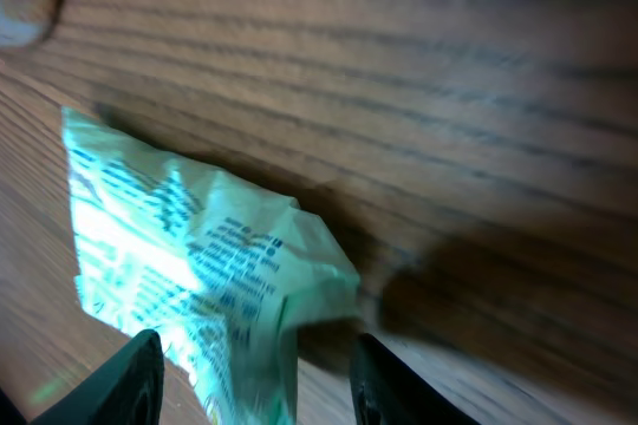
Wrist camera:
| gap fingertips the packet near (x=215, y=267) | 0.025 m |
